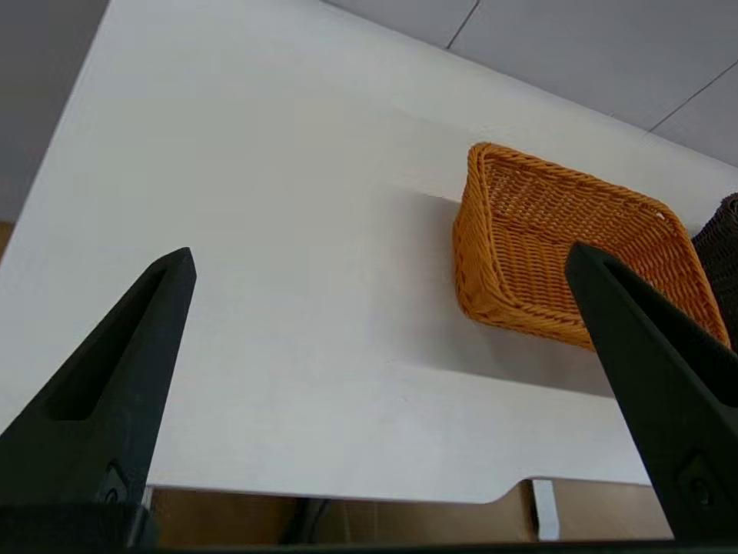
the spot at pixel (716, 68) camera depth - 29.1in
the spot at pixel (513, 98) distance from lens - 28.2in
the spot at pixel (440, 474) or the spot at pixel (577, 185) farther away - the spot at pixel (577, 185)
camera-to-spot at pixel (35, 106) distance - 30.1in
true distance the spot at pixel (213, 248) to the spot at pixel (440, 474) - 10.5in
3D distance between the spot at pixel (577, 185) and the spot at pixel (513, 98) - 9.6in
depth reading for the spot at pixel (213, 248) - 16.3in
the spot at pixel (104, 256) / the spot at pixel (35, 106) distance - 22.5in
